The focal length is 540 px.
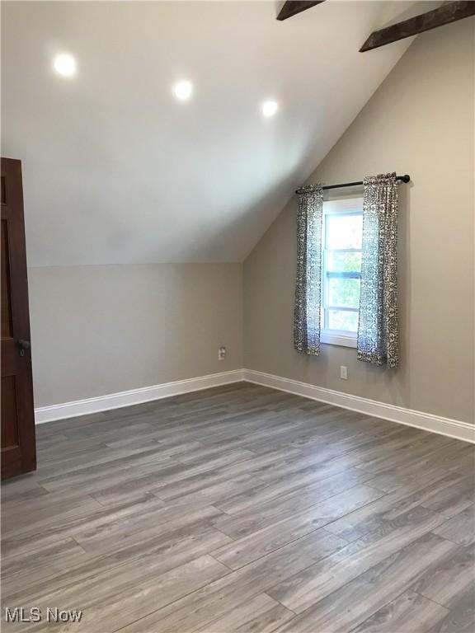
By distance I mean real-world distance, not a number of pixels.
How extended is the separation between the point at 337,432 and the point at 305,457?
0.60 metres

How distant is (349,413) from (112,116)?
3116 mm

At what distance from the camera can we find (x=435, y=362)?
14.1ft

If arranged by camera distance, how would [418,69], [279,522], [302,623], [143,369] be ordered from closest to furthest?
[302,623] → [279,522] → [418,69] → [143,369]

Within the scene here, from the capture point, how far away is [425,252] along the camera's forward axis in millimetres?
4285

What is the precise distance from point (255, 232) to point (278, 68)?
1.99 meters

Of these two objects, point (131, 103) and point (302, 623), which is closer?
point (302, 623)

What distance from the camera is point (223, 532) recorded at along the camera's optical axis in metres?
2.84

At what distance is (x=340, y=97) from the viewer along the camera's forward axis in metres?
4.41

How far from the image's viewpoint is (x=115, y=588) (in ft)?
7.82

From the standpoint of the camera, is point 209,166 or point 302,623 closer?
point 302,623

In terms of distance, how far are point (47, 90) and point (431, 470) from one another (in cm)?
339

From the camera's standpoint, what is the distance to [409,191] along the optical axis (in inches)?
171

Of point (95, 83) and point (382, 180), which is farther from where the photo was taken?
point (382, 180)

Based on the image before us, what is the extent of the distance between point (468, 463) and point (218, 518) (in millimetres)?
1819

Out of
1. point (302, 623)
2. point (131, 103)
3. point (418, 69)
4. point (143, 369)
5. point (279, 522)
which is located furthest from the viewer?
point (143, 369)

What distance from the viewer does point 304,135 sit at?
4602 mm

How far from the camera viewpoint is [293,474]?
3555 mm

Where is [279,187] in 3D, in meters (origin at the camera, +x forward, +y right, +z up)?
(5.11, 0.40, 1.22)

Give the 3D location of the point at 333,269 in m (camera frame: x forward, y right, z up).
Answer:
(5.07, 0.90, 0.44)

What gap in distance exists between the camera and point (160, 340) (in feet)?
17.6

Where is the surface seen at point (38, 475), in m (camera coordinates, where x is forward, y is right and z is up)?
(3.58, -1.32, -1.05)

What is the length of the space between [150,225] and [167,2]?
1.97 m
